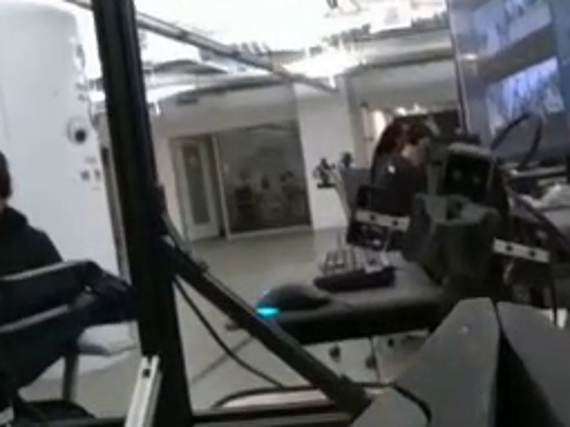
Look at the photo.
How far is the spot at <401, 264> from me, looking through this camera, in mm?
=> 1383 mm
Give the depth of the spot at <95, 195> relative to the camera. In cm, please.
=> 392.6 cm
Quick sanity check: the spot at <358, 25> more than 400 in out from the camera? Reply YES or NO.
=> NO
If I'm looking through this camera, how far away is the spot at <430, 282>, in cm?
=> 122.9 cm
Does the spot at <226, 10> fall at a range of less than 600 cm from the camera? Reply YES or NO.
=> YES
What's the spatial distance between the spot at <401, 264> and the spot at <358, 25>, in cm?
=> 377.9 cm
